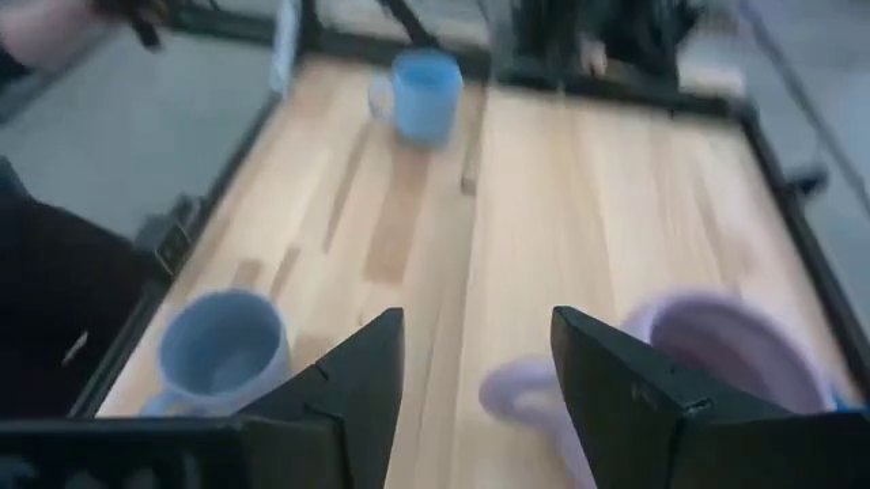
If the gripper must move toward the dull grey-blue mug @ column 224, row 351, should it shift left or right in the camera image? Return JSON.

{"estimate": "left"}

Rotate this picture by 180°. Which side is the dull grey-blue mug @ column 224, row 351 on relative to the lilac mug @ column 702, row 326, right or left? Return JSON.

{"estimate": "right"}

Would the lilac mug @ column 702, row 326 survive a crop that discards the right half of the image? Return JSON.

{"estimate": "no"}

